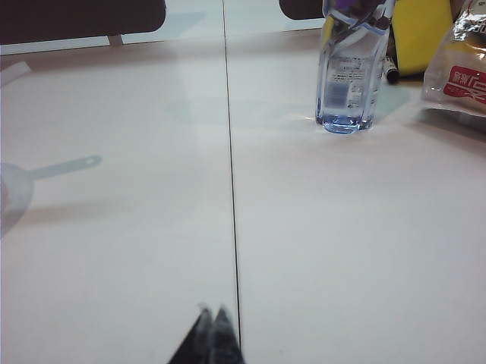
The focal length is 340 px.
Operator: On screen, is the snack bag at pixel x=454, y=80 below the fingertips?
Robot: no
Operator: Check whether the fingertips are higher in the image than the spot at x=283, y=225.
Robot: no
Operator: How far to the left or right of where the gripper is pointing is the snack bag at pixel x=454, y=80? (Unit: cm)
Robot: right 20.0 cm
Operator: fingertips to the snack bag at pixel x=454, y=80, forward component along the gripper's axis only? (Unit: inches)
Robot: 10.7 in
